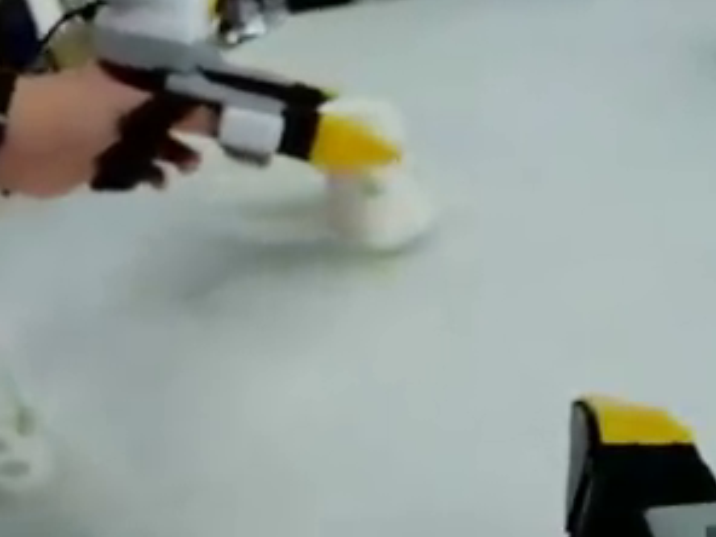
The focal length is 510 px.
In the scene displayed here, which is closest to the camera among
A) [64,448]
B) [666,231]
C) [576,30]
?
[64,448]

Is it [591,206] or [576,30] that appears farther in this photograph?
[576,30]

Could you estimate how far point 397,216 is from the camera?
323 millimetres

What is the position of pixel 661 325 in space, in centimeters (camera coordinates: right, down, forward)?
(15.7, 3.5, 23.2)

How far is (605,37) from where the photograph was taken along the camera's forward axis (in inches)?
22.12

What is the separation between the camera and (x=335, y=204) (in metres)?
0.326

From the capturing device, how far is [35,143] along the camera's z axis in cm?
23.2

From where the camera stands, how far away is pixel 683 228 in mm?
278

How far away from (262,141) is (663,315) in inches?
9.21

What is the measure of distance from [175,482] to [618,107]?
0.451m

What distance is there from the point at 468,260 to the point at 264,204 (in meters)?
0.193

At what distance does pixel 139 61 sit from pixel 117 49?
0.015m

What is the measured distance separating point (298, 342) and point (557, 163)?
23.5 cm

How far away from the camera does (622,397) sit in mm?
209

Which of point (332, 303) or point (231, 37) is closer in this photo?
point (332, 303)

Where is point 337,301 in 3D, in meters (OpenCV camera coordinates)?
(-0.012, 0.020, 0.311)

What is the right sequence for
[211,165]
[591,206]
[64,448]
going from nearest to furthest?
[64,448] < [591,206] < [211,165]

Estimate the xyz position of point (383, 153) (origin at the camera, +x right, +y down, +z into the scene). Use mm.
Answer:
(15, -64, 284)

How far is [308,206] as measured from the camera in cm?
40.6

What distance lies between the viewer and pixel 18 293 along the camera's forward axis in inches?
15.61

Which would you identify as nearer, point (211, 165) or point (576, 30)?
point (211, 165)

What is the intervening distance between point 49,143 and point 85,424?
0.165 metres

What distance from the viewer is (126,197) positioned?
1.679 feet
